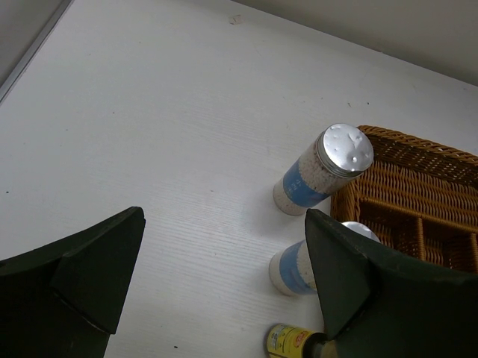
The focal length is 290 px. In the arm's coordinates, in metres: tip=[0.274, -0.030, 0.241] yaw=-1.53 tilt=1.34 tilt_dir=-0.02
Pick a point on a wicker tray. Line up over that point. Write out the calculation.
Wicker tray: at (415, 197)
Spot straight below the gripper: (182, 276)
Offset right in the image ≈ 0.357 m
Offset up in the image ≈ 0.131 m
Image right, in the arm's axes = (cos(yaw), sin(yaw)) = (cos(-1.53), sin(-1.53)) = (0.041, -0.999)
Image up, in the arm's axes = (-sin(yaw), cos(yaw)) = (0.999, 0.041)
Move = offset right × image right + offset up × image up = 0.357 × (0.041, -0.999) + 0.131 × (0.999, 0.041) = (0.146, -0.351) m
Goal = tip + move = (0.274, -0.030) + (0.146, -0.351) = (0.420, -0.381) m
Length of the move = √(0.146² + (-0.351)²) = 0.380 m
Lined up to begin with (within 0.02 m)? 0.380 ≥ 0.02, so no
